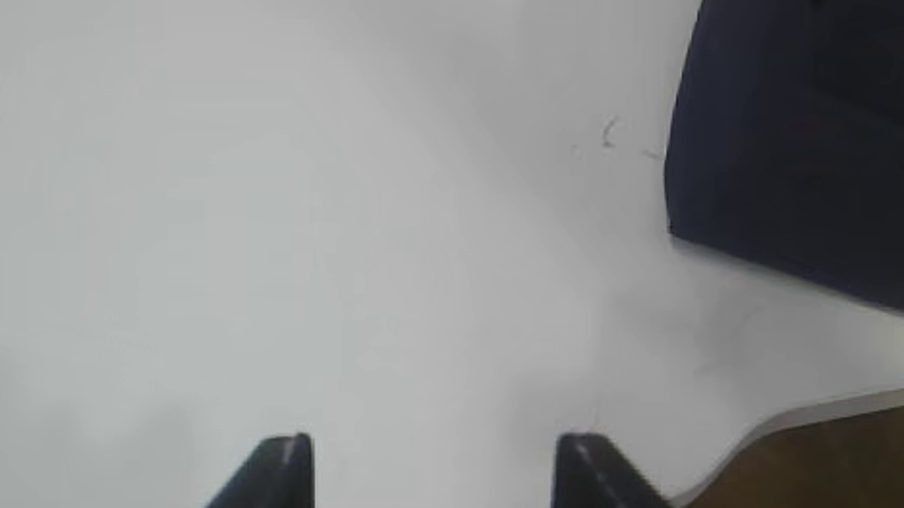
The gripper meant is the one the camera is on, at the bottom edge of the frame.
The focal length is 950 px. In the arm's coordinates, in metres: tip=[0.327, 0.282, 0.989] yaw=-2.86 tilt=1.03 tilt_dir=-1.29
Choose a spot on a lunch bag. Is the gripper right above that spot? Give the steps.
Lunch bag: at (860, 91)
Where the gripper would land: below the image
Offset right in the image ~ 0.143 m
Offset up in the image ~ 0.187 m
Image right, in the arm's axes = (cos(yaw), sin(yaw)) = (cos(-2.86), sin(-2.86)) = (-0.961, -0.278)
Image up, in the arm's axes = (-sin(yaw), cos(yaw)) = (0.278, -0.961)
Move = offset right * image right + offset up * image up = 0.143 * (-0.961, -0.278) + 0.187 * (0.278, -0.961) = (-0.085, -0.219) m
Target = tip + move = (0.327, 0.282) + (-0.085, -0.219) = (0.242, 0.063) m
Length of the move = sqrt((-0.085)**2 + (-0.219)**2) = 0.235 m
Lined up (within 0.02 m)? 0.235 >= 0.02, so no
